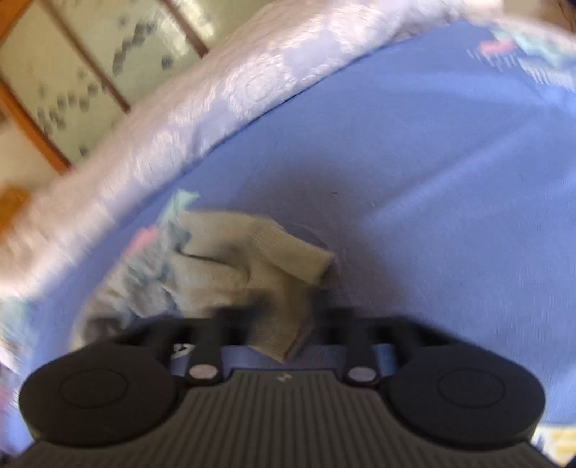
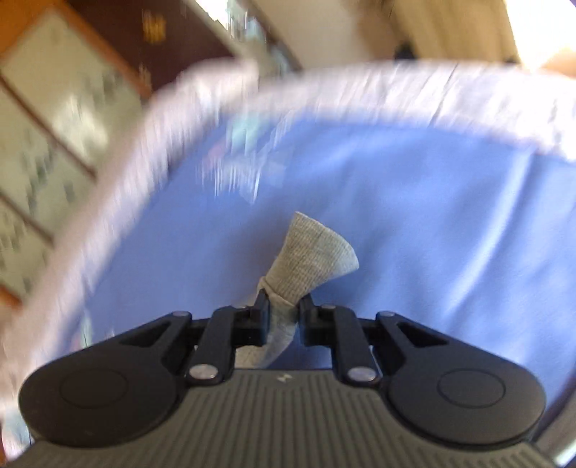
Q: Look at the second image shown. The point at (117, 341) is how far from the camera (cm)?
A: 6.5
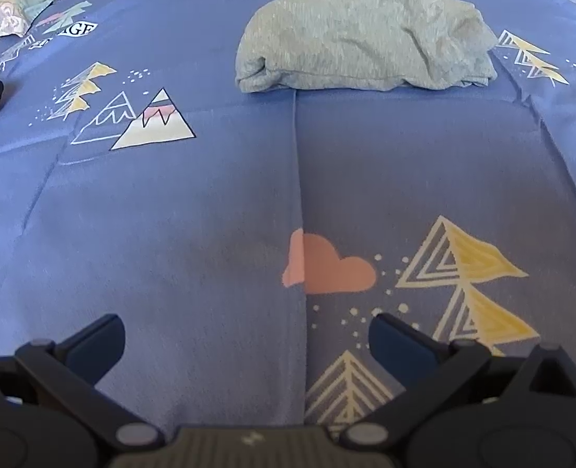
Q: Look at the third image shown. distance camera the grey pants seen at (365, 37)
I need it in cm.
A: 34.6
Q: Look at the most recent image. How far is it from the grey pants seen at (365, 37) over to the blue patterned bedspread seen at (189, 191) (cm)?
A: 22.9
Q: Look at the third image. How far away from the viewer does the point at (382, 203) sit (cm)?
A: 26.9
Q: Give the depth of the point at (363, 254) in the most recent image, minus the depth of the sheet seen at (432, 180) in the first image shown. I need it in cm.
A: 7.3
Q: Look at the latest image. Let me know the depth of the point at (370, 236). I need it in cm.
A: 25.2
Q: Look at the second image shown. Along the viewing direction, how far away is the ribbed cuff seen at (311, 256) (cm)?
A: 13.8
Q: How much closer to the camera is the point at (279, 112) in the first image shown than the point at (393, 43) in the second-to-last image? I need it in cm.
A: 63.6
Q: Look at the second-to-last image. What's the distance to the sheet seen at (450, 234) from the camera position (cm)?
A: 17.4
